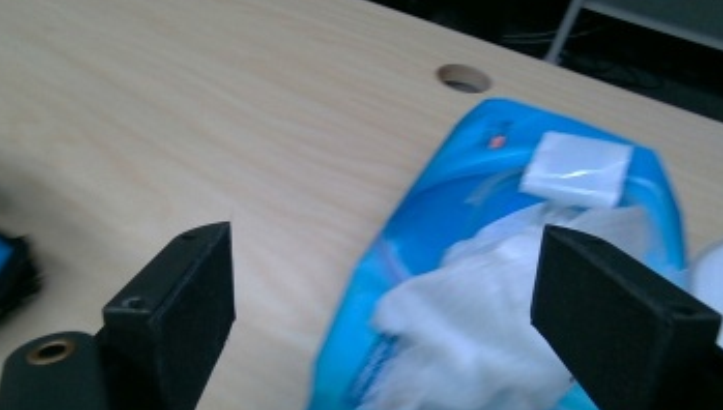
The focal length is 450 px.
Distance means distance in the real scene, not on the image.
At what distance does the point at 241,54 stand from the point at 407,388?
0.339m

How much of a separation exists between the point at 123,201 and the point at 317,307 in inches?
5.30

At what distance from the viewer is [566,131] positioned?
23.6cm

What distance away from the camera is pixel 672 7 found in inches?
53.38

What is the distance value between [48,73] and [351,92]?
23.9cm

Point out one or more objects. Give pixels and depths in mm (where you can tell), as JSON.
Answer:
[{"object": "white wipe", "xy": [467, 350]}, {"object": "pack", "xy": [440, 208], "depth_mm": 202}]

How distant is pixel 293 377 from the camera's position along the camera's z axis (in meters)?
0.198

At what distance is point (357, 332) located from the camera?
0.154m

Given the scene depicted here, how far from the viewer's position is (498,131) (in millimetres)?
238

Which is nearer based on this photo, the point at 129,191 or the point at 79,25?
the point at 129,191

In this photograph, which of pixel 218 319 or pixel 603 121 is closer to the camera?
pixel 218 319

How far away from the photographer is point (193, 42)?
15.76 inches

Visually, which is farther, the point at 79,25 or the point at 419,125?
the point at 79,25

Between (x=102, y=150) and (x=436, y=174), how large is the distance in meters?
0.218

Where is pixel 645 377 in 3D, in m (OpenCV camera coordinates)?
(0.043, 0.026, 0.069)

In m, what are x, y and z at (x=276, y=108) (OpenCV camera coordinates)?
(-0.065, -0.073, 0.341)

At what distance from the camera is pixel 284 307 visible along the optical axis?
0.223 metres

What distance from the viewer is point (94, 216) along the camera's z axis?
0.816 ft
